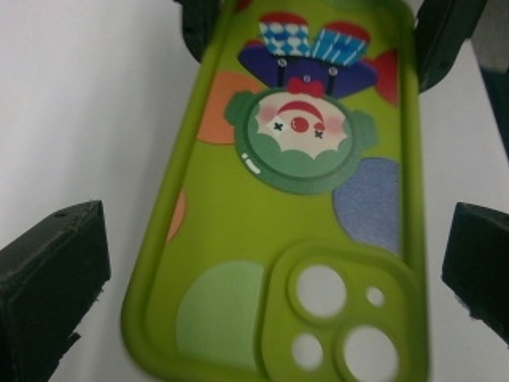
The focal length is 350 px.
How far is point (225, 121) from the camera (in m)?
0.105
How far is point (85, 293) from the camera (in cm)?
7.5
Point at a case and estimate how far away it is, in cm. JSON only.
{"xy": [258, 215], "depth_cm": 9.4}
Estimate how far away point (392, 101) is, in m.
0.112
